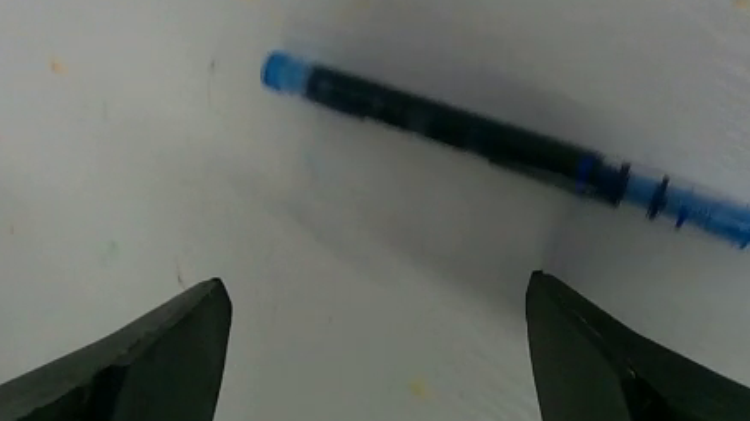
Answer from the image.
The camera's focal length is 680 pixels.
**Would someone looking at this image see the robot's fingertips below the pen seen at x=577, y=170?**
yes

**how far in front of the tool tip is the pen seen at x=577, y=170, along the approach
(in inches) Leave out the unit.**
0.5

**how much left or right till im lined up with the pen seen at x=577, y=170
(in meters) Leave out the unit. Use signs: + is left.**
-0.042

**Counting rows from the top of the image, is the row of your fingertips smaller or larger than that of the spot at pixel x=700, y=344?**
smaller

